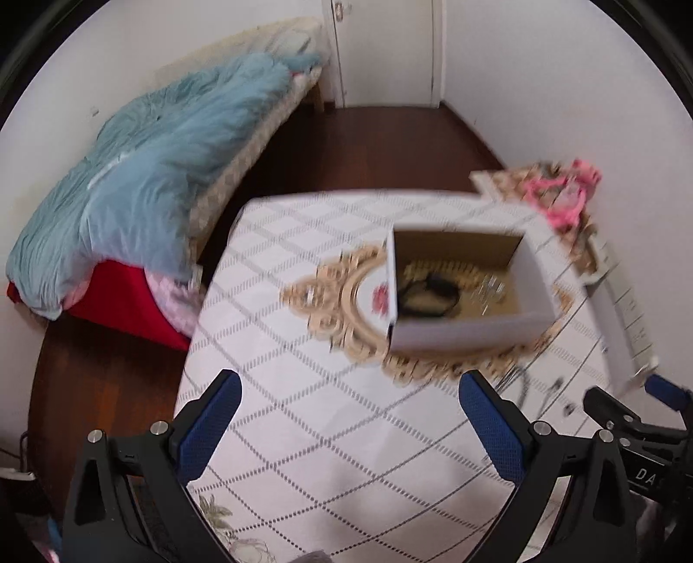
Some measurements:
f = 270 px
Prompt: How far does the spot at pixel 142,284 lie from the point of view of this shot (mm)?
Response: Around 414 mm.

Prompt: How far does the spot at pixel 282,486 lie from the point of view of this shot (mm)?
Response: Around 210 mm.

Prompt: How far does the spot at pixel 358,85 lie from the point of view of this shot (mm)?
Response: Around 1795 mm.

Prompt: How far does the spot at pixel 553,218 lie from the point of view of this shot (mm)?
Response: Around 668 mm.

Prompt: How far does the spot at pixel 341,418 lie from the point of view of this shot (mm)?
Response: Around 249 mm.

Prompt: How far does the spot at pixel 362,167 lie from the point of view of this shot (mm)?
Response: Around 1317 mm.

